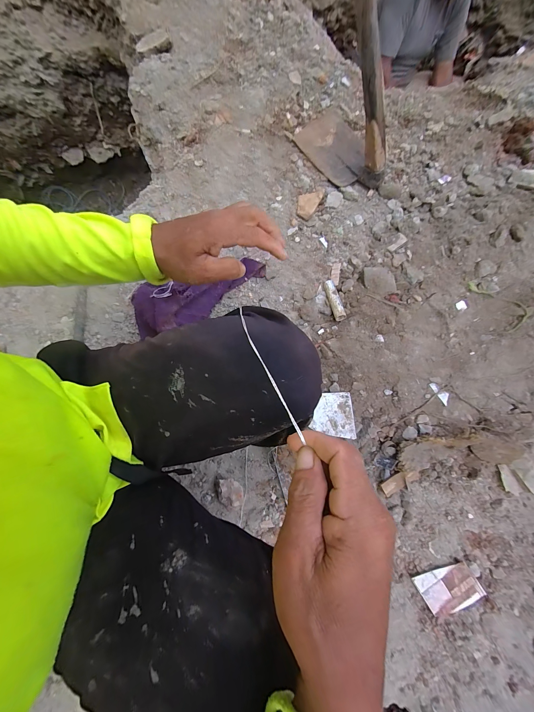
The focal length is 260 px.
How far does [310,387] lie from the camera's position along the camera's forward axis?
25.2cm

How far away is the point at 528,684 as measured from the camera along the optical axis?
0.494 meters

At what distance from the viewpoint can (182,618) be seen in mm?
212

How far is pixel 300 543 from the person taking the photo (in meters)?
0.145

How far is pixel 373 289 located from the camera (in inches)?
24.67

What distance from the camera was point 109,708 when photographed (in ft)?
0.659

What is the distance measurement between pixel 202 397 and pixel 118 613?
0.197 m

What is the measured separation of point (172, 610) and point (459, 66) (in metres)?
2.192

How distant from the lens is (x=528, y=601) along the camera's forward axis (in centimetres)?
52.5

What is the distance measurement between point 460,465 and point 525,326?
0.354 m

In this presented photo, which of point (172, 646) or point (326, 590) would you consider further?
point (172, 646)

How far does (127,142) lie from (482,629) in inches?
88.47

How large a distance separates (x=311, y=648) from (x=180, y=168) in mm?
951

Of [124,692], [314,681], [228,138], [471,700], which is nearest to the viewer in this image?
[314,681]

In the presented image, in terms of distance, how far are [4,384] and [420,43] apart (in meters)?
1.861

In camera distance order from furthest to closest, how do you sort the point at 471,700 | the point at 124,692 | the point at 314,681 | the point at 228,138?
the point at 228,138, the point at 471,700, the point at 124,692, the point at 314,681

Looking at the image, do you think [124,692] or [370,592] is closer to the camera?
[370,592]

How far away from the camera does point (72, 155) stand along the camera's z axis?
1.373 m

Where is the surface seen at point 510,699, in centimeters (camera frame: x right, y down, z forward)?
(45.4, 64.2, 48.6)

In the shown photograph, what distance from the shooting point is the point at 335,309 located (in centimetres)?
60.9

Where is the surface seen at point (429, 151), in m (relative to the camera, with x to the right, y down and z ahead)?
(0.455, -0.573, 0.728)

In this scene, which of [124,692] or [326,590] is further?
[124,692]

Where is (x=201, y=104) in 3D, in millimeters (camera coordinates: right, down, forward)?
(-191, -736, 761)
